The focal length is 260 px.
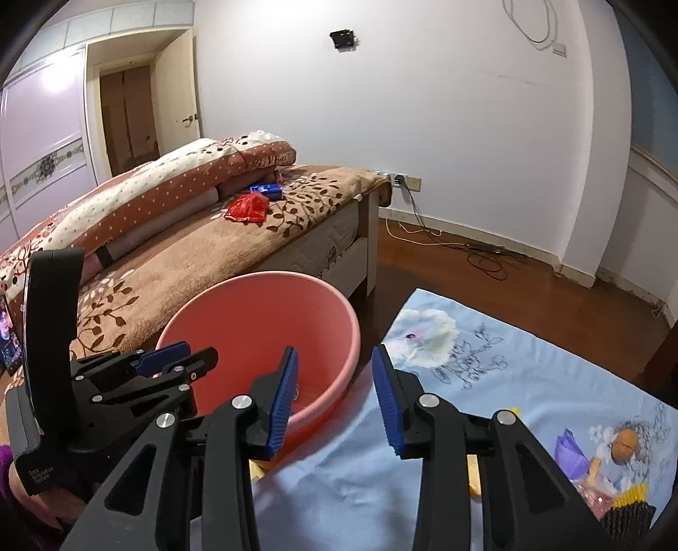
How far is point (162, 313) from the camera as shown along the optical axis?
327mm

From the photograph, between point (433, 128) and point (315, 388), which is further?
point (433, 128)

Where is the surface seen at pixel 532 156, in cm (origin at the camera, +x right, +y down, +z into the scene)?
(108.1, -72.6, 100.1)

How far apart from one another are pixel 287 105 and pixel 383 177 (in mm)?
1319

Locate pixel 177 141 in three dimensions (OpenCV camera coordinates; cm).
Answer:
(-180.2, -164.7, 219.1)

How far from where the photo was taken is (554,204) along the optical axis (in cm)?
106.1

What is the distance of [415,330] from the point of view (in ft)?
0.921

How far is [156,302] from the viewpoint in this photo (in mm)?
333

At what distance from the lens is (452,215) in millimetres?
1475

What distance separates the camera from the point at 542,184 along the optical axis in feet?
3.450

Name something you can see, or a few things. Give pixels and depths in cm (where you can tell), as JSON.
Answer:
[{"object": "blue sheet", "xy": [508, 381], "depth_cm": 21.6}, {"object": "red wrapper", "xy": [248, 208], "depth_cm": 51.9}, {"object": "purple wrapper", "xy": [569, 449]}, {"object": "blue wrapper", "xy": [266, 189], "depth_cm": 59.4}]

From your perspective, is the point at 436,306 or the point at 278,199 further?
the point at 278,199

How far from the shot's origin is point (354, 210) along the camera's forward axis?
0.793 m

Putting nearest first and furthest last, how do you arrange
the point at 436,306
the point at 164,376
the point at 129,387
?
1. the point at 129,387
2. the point at 164,376
3. the point at 436,306

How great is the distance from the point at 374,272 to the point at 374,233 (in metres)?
0.185

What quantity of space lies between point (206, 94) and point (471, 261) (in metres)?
2.705

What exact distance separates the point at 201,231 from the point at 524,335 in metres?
0.587

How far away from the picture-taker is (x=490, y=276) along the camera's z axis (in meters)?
1.179
